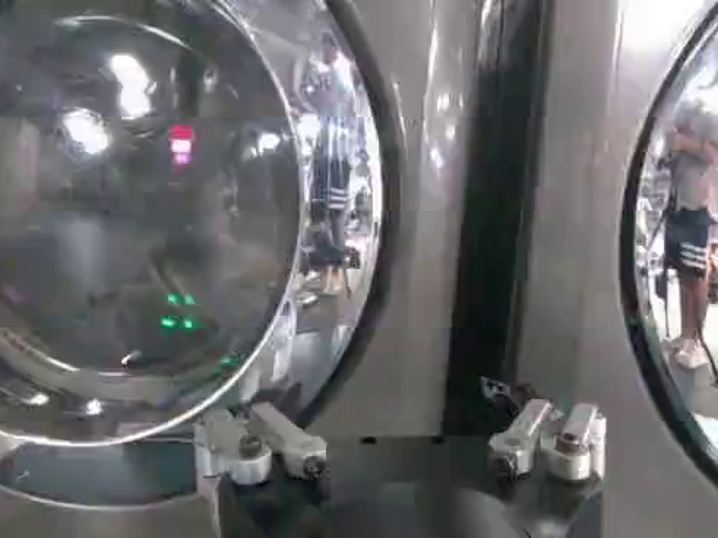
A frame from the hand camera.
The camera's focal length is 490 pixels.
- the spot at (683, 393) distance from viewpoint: 456 mm
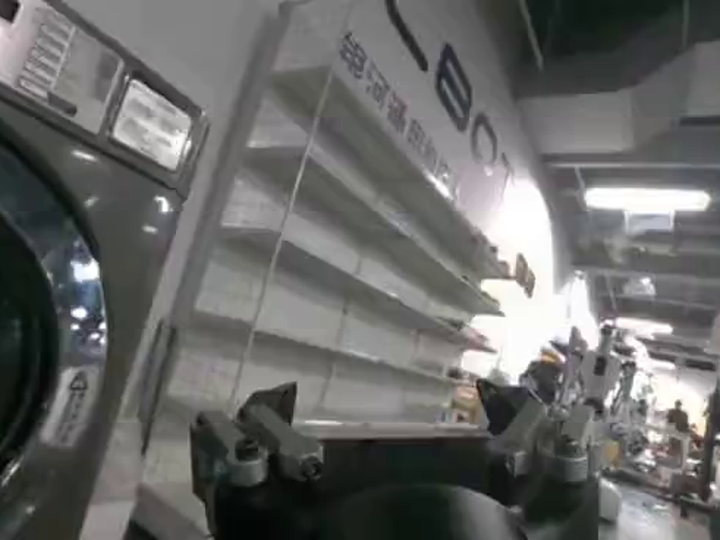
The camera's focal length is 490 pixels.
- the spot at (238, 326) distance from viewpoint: 1846 mm
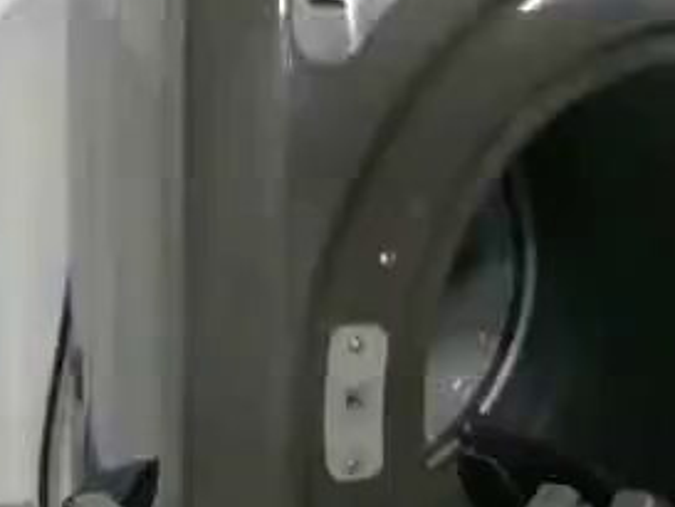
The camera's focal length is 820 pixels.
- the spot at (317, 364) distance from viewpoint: 423 mm
